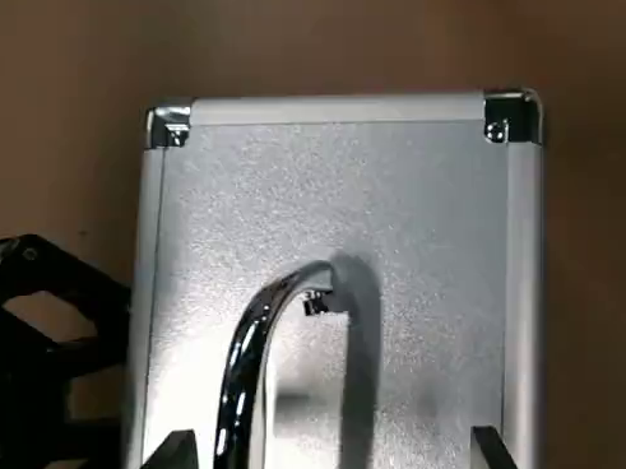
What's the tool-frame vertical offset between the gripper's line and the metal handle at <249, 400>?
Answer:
Up 20mm.
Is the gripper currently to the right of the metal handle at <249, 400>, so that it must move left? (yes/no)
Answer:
Yes.
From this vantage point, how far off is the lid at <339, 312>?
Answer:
Roughly 177mm.
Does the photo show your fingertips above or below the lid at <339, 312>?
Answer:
Below.
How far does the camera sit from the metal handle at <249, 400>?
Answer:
Roughly 133mm.
